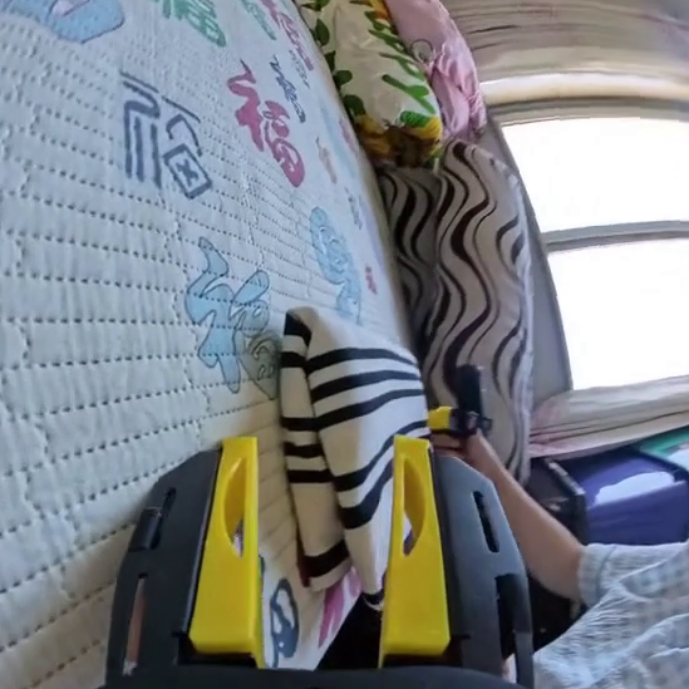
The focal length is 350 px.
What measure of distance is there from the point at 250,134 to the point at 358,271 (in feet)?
0.80

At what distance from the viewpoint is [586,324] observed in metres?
1.36

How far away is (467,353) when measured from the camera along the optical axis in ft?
2.59

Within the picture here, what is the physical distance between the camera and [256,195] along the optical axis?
0.23 metres

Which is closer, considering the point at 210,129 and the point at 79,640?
the point at 79,640

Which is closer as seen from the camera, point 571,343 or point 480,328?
point 480,328

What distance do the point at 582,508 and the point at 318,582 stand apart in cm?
72.8

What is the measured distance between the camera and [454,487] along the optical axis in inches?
3.57

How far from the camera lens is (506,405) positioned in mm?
783

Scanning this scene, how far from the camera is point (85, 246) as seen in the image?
0.324ft

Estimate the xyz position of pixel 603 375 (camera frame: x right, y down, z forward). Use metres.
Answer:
(1.115, 0.074, 1.298)

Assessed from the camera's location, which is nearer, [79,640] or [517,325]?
[79,640]

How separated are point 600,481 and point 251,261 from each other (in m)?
1.10

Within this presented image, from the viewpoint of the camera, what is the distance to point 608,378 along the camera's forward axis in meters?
1.29

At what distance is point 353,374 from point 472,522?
128 mm

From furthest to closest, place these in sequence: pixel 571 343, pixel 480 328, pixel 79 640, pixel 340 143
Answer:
pixel 571 343 > pixel 480 328 > pixel 340 143 > pixel 79 640

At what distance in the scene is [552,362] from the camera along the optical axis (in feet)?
3.94

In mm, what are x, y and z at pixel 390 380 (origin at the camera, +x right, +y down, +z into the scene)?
(32, 24, 243)

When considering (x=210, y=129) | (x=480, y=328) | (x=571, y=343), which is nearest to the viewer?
(x=210, y=129)

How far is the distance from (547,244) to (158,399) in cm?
169.9

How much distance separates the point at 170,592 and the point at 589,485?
1120mm

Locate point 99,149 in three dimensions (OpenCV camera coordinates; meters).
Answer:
(-0.091, -0.082, 0.109)

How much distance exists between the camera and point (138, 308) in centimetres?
11.6
